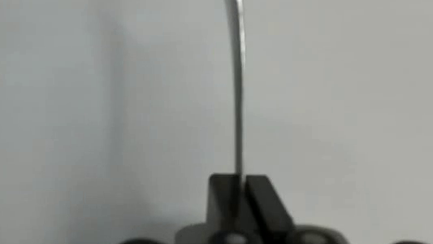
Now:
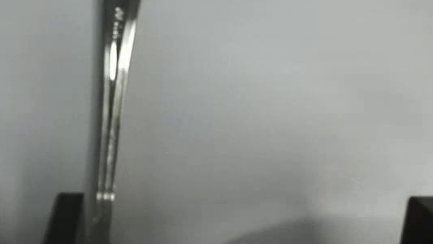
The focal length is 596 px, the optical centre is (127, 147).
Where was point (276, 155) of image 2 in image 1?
out of view
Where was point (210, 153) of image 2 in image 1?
out of view
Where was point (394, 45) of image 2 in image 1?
out of view
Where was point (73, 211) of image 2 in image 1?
on the gripper
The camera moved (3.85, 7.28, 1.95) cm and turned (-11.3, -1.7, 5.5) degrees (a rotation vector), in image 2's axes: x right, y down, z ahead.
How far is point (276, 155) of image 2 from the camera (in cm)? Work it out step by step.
Same point in image 1: out of view, so can't triangulate
Estimated depth ≈ 20.4 cm
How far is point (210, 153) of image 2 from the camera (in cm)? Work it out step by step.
Same point in image 1: out of view, so can't triangulate
Estimated depth ≈ 20.5 cm
